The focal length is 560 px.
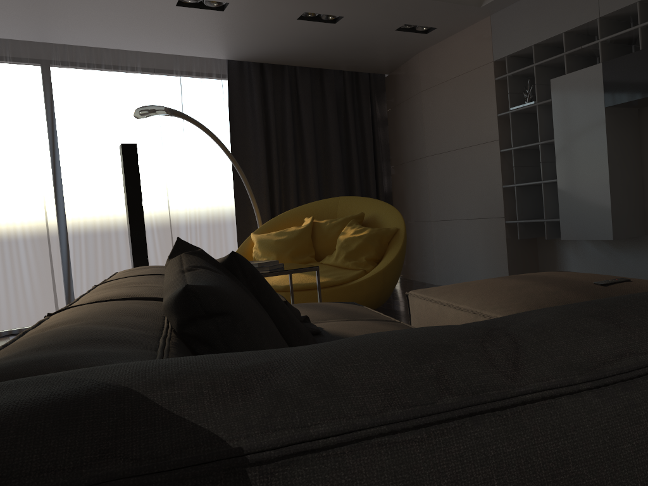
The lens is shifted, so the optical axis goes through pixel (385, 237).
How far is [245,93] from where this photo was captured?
5.93 metres

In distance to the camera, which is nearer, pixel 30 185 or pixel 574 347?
pixel 574 347

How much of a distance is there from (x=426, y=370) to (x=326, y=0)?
4316mm

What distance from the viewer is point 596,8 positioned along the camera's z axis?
13.1 ft

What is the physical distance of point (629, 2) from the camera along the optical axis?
377cm

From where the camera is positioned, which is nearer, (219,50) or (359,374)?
(359,374)

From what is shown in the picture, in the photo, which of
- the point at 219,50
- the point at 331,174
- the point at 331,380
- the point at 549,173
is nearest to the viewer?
the point at 331,380

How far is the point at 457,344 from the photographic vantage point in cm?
54

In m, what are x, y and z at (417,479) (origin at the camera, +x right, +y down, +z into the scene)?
(0.02, 0.18, 0.42)

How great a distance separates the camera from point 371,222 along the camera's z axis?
471 cm

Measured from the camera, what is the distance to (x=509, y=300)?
7.82 ft

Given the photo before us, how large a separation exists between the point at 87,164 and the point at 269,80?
2.01m

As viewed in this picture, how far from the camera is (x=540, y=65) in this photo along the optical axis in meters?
4.56

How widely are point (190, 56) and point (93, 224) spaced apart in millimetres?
2012

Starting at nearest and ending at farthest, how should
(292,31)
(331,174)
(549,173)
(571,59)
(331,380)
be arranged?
(331,380) → (571,59) → (549,173) → (292,31) → (331,174)

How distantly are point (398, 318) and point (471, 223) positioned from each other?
1547 mm

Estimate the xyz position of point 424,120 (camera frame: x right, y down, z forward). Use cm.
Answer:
(43, -125, 596)

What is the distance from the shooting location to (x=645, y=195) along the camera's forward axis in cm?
422

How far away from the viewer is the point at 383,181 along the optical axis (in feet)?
22.6

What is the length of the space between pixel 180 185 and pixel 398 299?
8.55 ft

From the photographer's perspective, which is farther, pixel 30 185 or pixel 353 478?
pixel 30 185

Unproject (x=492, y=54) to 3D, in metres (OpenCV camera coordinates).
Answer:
(0.96, -1.63, 4.97)

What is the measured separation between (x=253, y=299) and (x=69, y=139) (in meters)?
5.02
